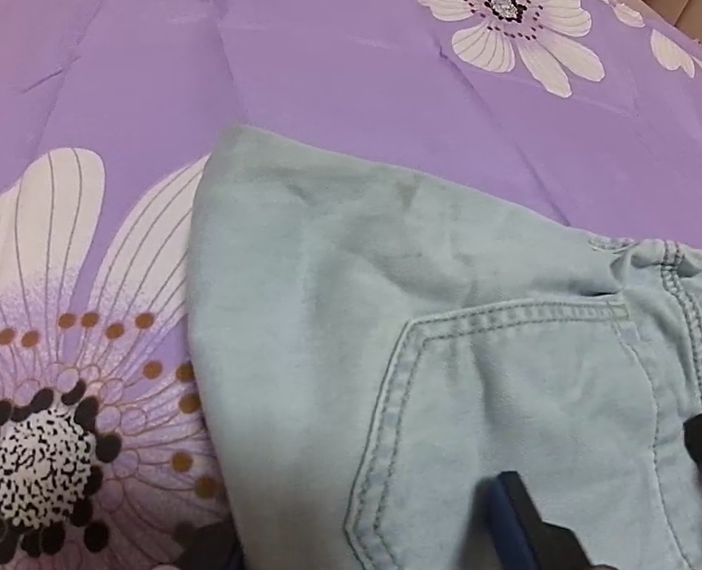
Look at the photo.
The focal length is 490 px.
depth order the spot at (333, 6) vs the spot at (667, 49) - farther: the spot at (667, 49)
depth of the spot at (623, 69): 0.444 m
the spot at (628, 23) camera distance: 0.481 m
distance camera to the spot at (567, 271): 0.131 m
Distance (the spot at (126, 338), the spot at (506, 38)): 0.417 m
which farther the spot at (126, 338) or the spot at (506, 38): the spot at (506, 38)
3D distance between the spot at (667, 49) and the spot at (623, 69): 0.145 m
